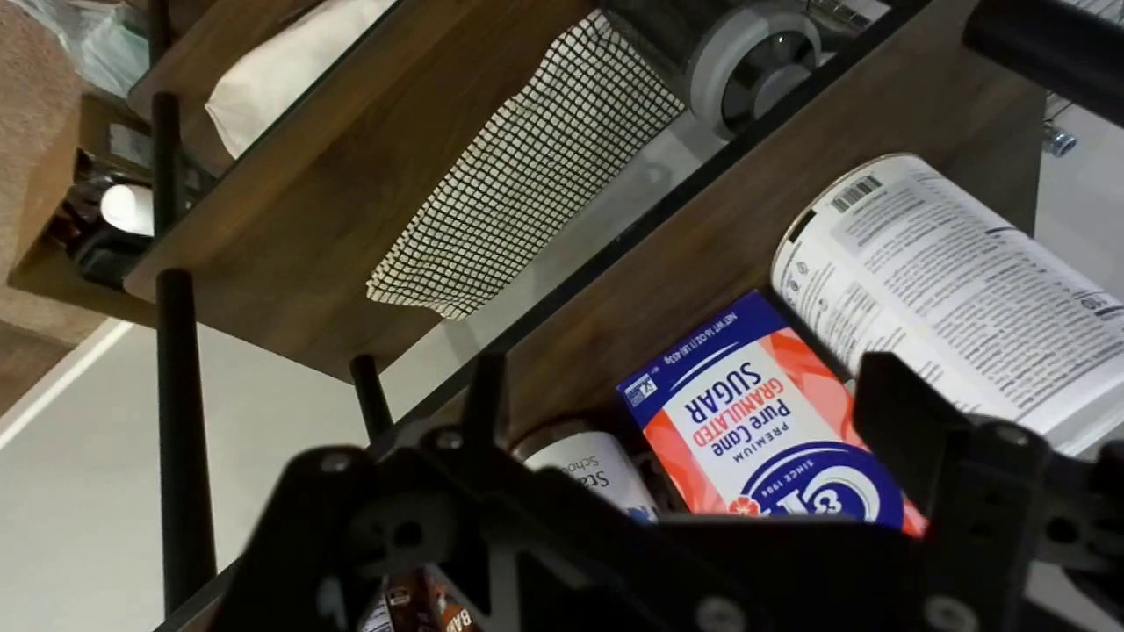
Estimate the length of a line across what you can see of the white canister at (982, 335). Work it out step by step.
Real size ≈ 14.2 cm
Edges: (805, 209), (1084, 408)
Size in pixels = √((1084 - 805)² + (408 - 209)²) = 343 px
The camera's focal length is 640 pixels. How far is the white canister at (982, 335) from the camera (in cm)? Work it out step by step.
Depth = focal length · real size / size in pixels = 640 · 14.2 / 343 = 26.5 cm
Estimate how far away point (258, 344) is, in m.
0.687
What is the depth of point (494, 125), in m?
0.642
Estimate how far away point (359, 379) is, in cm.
74.5
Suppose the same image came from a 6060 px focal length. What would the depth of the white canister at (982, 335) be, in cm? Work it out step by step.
Depth = focal length · real size / size in pixels = 6060 · 14.2 / 343 = 250.9 cm
